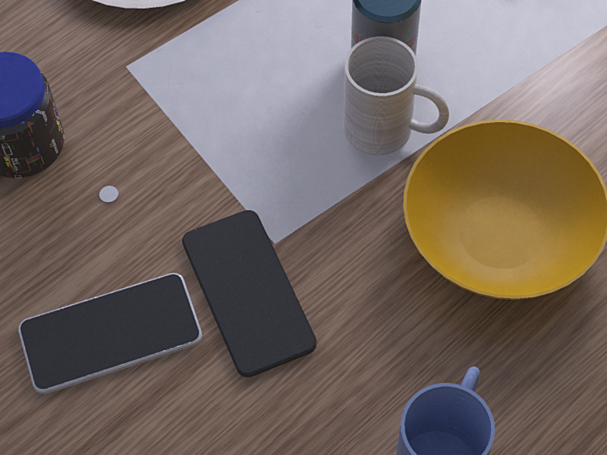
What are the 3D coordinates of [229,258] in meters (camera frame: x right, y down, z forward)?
(-0.070, 0.030, 1.202)

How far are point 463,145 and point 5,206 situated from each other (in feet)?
1.471

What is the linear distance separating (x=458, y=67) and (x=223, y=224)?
0.302 metres

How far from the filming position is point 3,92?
1.186 m

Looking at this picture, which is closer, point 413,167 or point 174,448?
point 174,448

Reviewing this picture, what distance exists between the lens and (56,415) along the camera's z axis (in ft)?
3.732

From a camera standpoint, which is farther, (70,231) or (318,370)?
(70,231)

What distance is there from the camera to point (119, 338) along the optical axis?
45.84 inches

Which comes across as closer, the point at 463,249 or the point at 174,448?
the point at 174,448

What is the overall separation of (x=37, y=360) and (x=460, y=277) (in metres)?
0.393

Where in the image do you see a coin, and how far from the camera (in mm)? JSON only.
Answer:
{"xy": [108, 194], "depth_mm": 1246}

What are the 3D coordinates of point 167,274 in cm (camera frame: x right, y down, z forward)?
(-12.8, 4.4, 119.6)

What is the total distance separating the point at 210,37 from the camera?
1340 millimetres

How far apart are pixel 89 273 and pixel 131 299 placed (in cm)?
5.4

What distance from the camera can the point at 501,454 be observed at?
3.653 ft

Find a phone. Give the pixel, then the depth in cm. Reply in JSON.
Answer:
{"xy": [109, 333], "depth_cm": 116.7}

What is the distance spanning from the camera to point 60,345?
116.2 cm

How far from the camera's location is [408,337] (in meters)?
1.169

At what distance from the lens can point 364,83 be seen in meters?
1.266
